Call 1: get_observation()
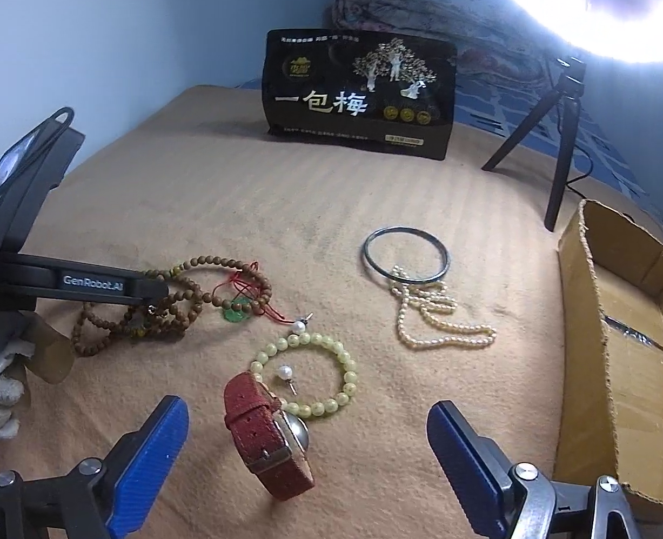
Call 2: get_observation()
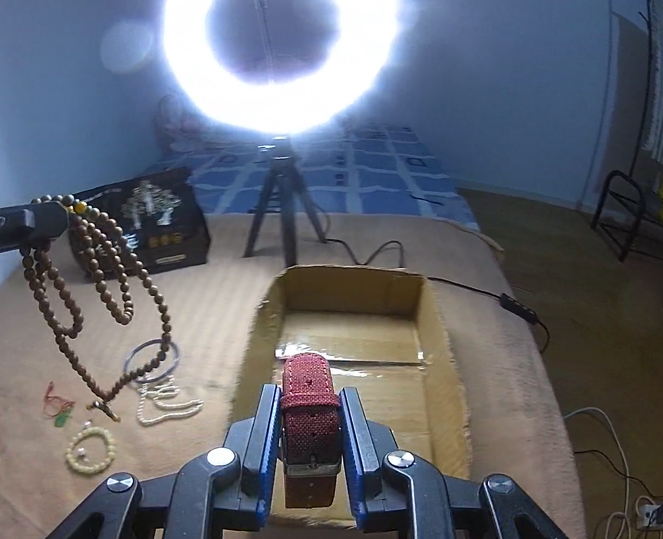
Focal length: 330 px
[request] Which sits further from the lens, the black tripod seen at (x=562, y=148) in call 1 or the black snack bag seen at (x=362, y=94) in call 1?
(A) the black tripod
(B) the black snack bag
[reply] B
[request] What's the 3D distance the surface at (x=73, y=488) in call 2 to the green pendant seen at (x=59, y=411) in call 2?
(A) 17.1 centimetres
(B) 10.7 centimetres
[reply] B
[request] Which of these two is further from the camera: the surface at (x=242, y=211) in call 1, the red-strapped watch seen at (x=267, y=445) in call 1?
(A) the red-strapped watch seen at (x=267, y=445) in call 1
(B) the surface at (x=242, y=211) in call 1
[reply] B
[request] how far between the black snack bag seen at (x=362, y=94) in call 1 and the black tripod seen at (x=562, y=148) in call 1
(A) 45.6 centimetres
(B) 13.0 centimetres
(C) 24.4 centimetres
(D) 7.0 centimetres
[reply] C
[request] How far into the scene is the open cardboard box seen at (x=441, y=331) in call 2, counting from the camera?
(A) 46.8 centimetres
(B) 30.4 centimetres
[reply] B
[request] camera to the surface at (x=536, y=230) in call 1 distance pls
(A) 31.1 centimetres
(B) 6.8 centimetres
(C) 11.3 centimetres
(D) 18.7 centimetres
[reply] A
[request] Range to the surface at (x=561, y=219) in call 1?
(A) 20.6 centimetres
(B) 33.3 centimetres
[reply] B
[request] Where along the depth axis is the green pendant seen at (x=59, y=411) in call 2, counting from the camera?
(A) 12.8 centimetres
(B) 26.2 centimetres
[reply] B
